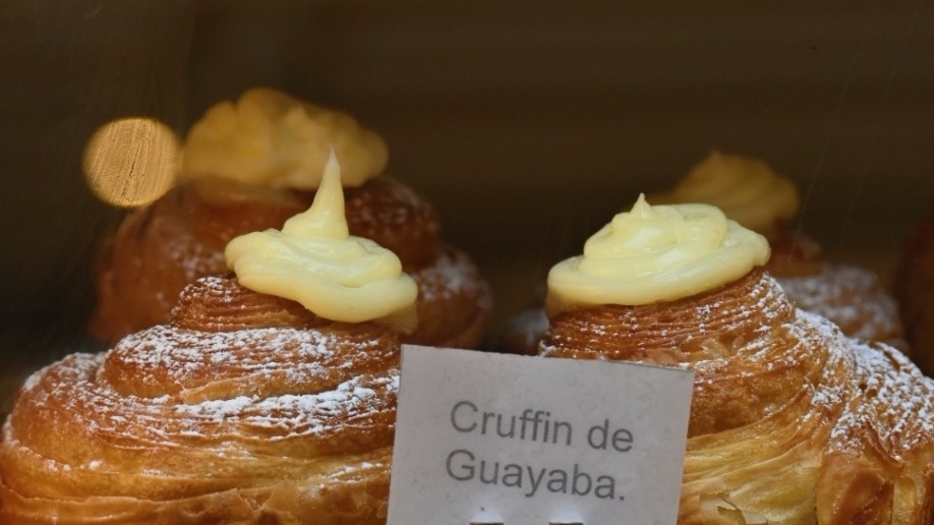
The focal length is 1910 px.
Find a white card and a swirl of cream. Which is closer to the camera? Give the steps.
White card: pixel (537, 468), depth ~ 31.7 cm
Swirl of cream: pixel (654, 257), depth ~ 35.5 cm
Comparison: 31.7 < 35.5
Closer to the camera: white card
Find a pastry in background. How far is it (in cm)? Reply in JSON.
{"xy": [773, 466], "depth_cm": 34.3}
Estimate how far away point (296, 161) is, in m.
0.404
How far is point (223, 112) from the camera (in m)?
0.395
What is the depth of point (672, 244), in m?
0.359
